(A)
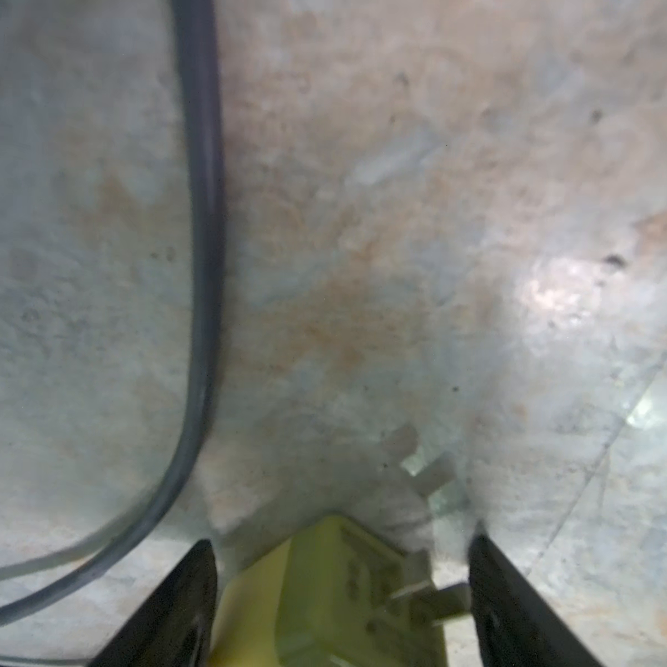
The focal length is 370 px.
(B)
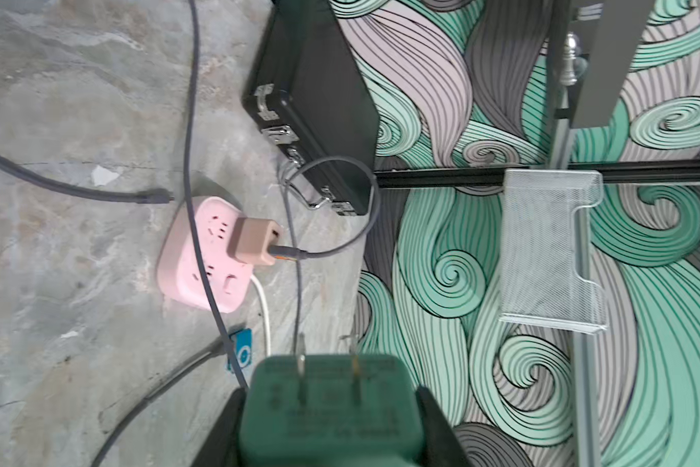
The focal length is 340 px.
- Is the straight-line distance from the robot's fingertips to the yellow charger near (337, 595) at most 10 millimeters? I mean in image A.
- No.
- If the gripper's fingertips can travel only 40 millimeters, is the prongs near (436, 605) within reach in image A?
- Yes.
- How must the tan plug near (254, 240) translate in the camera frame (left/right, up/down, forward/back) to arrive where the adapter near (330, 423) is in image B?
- 75 millimeters right / 11 millimeters down / 266 millimeters back.
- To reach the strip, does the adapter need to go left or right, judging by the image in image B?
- Left.
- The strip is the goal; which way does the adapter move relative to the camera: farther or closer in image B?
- Farther.
